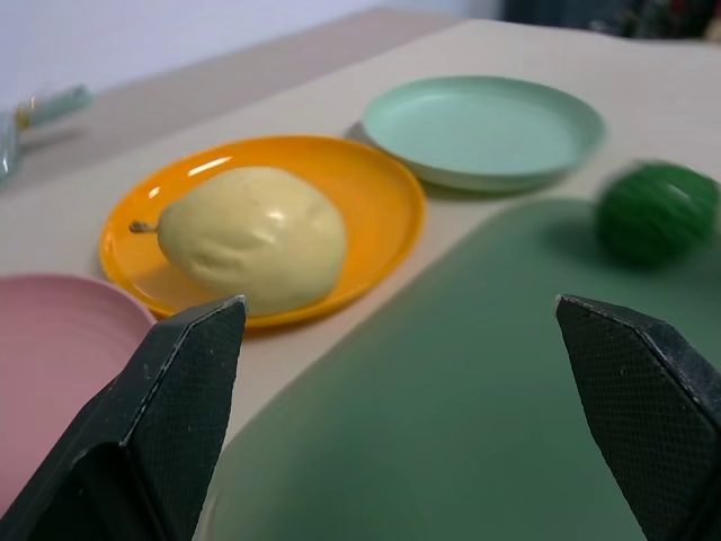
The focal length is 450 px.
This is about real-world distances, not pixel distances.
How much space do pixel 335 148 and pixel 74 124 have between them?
0.307 metres

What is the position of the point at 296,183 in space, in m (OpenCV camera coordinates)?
(-0.032, -0.044, 0.223)

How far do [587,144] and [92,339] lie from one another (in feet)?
1.182

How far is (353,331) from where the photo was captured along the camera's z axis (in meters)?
0.225

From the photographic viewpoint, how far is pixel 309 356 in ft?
0.704

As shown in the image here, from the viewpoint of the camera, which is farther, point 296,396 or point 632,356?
point 296,396

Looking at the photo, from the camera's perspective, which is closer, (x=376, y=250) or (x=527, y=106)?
(x=376, y=250)

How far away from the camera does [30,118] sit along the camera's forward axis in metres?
0.408

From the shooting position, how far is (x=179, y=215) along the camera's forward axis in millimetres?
206

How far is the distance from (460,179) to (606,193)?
0.315 feet

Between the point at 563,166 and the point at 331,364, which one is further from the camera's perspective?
the point at 563,166

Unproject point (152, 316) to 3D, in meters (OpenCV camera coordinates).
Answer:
(-0.104, 0.022, 0.222)

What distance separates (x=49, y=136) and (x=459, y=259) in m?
0.428

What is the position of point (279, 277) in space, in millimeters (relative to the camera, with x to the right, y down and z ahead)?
(-38, 3, 209)

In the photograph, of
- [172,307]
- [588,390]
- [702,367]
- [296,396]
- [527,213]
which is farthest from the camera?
[527,213]

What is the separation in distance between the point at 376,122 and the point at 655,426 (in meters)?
0.357

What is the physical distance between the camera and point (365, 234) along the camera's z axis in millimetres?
284

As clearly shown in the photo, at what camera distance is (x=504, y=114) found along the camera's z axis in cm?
41.1

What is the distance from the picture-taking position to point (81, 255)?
11.12 inches

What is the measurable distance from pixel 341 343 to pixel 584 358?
141 mm

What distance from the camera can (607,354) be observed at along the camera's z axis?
0.267 ft

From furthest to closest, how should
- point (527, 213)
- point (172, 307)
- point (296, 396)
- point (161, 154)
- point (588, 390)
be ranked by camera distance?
point (161, 154), point (527, 213), point (172, 307), point (296, 396), point (588, 390)

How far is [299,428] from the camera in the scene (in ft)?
0.603
